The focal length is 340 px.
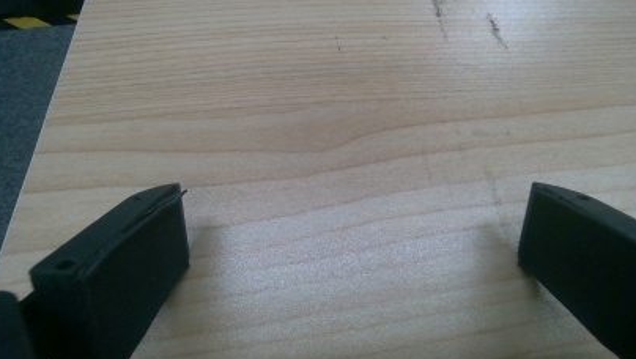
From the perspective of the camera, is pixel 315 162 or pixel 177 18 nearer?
pixel 315 162

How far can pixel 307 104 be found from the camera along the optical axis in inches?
4.95

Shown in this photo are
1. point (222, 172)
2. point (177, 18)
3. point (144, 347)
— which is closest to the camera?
point (144, 347)

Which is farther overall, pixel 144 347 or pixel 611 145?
pixel 611 145

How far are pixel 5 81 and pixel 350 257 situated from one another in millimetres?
1317

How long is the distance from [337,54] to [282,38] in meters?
0.024

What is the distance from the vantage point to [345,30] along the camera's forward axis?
14.0 centimetres

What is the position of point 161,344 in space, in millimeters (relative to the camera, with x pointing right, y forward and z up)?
(-43, 93, -45)

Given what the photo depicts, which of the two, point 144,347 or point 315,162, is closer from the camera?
point 144,347

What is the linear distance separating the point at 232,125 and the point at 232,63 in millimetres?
29

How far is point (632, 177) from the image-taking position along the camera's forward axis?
114mm

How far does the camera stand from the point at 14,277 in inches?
3.96

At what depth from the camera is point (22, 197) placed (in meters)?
0.111

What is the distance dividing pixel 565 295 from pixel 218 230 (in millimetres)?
93

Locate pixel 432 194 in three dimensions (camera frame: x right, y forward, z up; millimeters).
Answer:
(37, 112, -5)

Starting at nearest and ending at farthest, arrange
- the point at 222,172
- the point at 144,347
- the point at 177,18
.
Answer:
the point at 144,347, the point at 222,172, the point at 177,18

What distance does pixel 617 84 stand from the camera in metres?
0.129

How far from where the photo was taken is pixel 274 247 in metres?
0.104

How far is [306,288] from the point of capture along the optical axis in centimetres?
9.9

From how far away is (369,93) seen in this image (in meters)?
0.128

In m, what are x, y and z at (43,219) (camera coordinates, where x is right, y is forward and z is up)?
(-0.088, 0.108, -0.013)

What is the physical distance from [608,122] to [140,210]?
0.153 meters

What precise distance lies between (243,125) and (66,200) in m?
0.062
